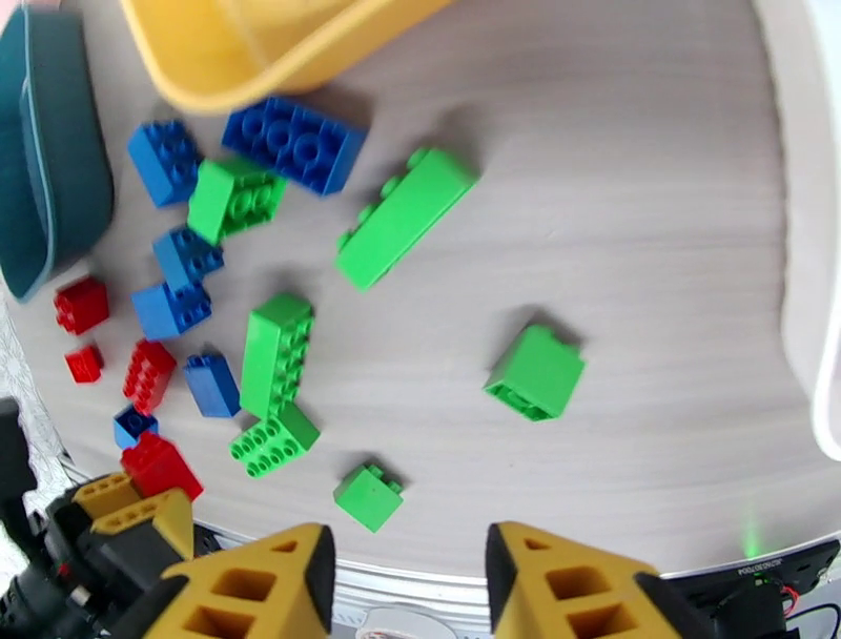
With fingers that open to 2 inches, is the long green brick seen at x=418, y=198 narrow enough for the gripper to close around it? Return a boolean. True
If you start at the bright green studded brick seen at x=535, y=375 and move toward the long green brick seen at x=418, y=198 in the picture, do you go down or up? up
